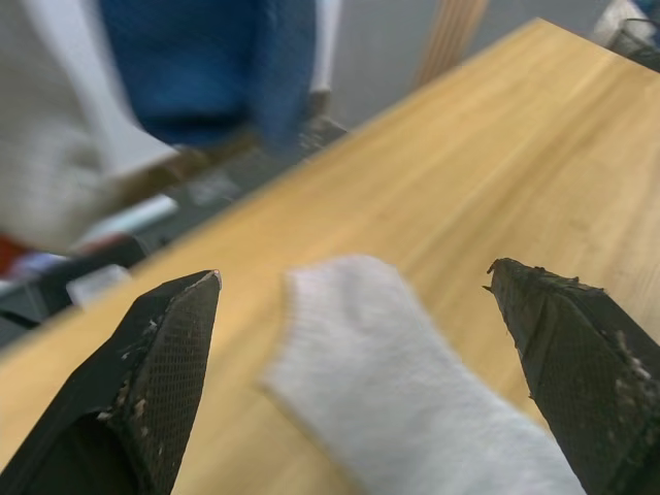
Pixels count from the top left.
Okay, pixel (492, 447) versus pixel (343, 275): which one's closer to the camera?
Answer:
Pixel (492, 447) sits closer.
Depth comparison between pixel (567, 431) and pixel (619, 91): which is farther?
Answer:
It's pixel (619, 91).
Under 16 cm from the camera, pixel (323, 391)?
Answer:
No
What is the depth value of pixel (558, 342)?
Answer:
7.7 cm or so.
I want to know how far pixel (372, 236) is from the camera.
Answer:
Its depth is about 26.2 cm.
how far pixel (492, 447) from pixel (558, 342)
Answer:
approx 13.6 cm
